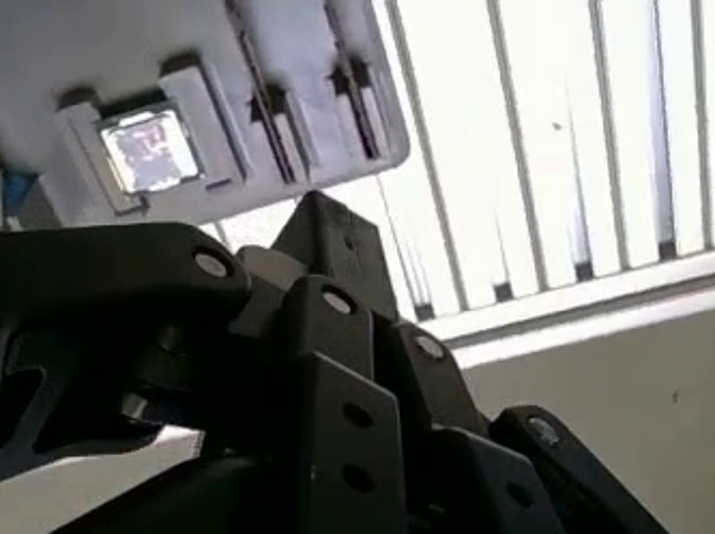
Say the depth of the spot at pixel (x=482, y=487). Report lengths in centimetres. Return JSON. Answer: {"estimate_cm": 9.1}
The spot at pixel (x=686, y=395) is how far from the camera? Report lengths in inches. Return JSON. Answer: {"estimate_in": 18.8}
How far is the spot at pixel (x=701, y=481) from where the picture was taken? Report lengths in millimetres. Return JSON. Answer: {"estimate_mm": 515}
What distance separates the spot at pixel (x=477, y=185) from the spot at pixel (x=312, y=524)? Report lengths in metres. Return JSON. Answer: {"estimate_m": 0.330}
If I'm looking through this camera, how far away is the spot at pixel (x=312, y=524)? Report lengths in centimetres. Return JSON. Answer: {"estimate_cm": 7.3}
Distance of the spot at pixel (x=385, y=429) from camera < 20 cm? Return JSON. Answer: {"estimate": true}
